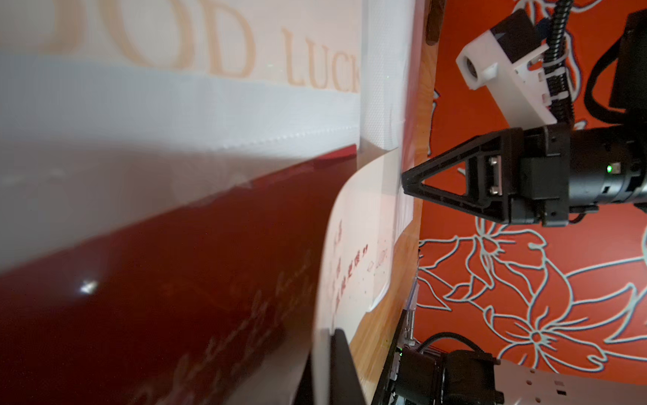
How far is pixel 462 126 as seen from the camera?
0.543 m

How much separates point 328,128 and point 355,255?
0.221 ft

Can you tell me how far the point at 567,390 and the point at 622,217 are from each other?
351 mm

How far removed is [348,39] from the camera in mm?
91

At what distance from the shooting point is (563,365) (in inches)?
22.14

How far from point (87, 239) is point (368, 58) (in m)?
0.113

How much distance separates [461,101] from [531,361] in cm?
59.8

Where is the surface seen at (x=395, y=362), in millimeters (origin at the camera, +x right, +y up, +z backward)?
(109, -226, -379)

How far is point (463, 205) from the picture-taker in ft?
0.719

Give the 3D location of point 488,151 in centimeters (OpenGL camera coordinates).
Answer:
(12.5, 3.6, -18.7)

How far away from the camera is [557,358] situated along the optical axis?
0.566 metres

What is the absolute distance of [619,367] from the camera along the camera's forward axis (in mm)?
512

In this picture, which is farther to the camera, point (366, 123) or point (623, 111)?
point (623, 111)

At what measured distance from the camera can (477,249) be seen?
591 millimetres

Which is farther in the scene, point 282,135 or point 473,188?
point 473,188

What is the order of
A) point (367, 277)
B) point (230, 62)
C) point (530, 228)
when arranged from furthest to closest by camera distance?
point (530, 228), point (367, 277), point (230, 62)

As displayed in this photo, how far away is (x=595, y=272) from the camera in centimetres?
49.3

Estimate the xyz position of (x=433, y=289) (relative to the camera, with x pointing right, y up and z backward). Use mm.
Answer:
(296, -216, -667)

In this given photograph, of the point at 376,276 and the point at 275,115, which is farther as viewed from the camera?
the point at 376,276

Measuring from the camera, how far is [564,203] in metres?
0.169

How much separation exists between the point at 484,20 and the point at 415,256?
465 mm

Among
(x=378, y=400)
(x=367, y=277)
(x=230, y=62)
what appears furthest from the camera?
(x=378, y=400)

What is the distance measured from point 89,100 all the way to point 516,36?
10.25 inches
